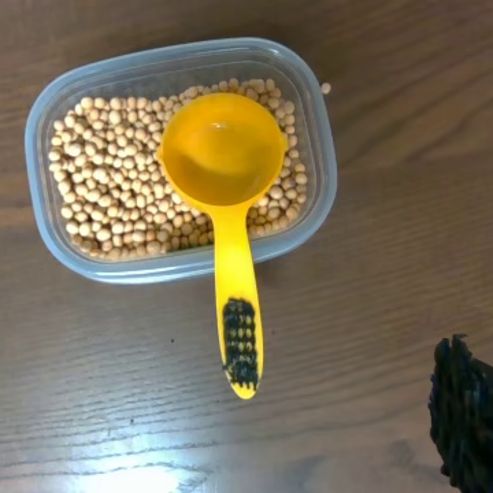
Give the horizontal offset in the image from the fingertips to the yellow scoop. Use cm.
Answer: 1.6 cm to the right.
How far should the fingers shift up or down, in the wrist frame, to be in line with the yellow scoop (cm)?
Answer: 1.9 cm up.
How far forward is the yellow scoop, measured from the fingertips along where the gripper points (cm)?
Answer: 17.8 cm.
